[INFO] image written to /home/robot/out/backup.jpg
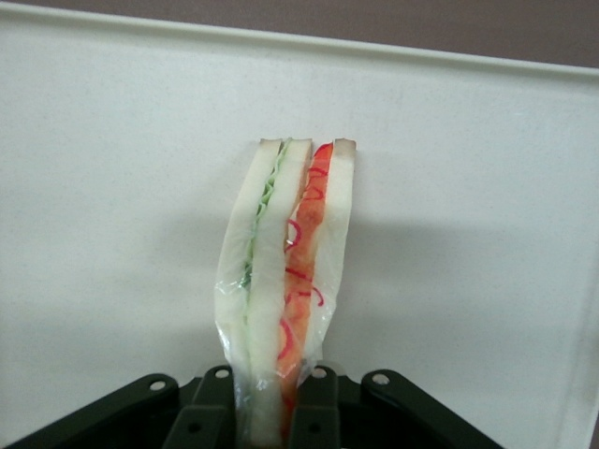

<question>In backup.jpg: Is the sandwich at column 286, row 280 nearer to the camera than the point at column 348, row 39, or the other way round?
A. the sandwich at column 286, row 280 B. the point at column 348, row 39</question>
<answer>A. the sandwich at column 286, row 280</answer>
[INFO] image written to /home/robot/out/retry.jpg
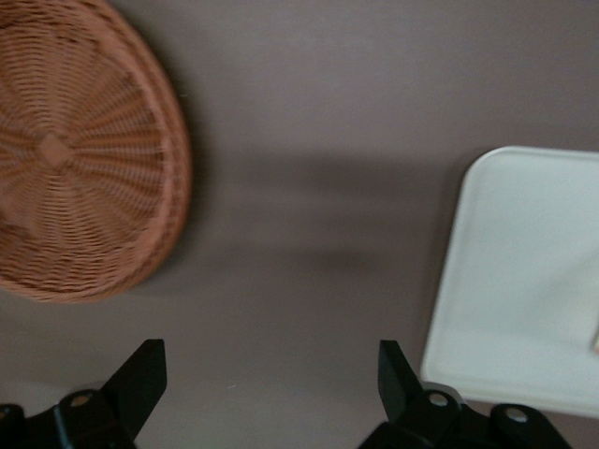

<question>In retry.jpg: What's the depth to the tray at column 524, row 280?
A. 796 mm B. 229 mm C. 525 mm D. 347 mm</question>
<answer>D. 347 mm</answer>
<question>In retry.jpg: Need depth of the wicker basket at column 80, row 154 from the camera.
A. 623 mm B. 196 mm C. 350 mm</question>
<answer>C. 350 mm</answer>
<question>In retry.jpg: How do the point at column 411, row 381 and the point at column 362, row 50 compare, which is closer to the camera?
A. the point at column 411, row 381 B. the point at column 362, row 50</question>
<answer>A. the point at column 411, row 381</answer>
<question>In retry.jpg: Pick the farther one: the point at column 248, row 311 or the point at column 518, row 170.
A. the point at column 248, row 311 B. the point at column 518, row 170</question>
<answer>A. the point at column 248, row 311</answer>
